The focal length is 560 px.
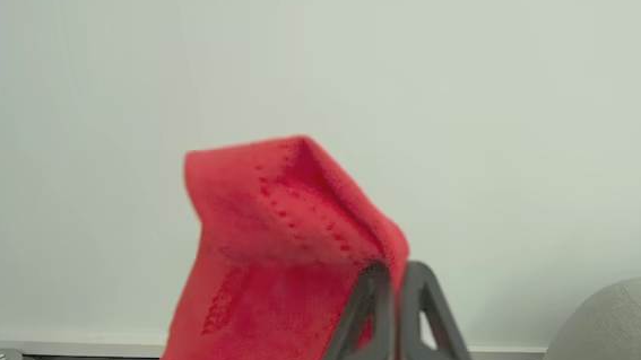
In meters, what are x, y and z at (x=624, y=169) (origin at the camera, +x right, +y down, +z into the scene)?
(0.401, -0.016, 0.707)

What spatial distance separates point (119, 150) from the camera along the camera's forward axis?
590mm

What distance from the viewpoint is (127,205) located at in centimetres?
61.7

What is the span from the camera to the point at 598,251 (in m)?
0.764

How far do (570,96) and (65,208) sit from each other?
577 mm

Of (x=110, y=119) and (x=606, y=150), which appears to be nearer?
(x=110, y=119)

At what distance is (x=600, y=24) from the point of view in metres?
0.609

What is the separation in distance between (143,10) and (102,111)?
10.6 cm

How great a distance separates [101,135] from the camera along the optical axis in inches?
22.84

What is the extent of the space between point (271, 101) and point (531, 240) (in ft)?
1.315

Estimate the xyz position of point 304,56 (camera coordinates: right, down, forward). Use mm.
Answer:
(-16, -123, 580)

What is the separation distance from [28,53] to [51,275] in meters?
0.245

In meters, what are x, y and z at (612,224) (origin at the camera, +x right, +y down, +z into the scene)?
(0.410, 0.060, 0.747)

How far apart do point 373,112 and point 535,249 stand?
0.320m

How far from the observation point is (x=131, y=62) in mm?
556

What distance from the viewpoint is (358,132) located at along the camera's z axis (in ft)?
2.050

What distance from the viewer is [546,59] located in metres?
0.620

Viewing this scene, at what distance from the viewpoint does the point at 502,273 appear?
0.753 m

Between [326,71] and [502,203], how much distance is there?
28.9cm
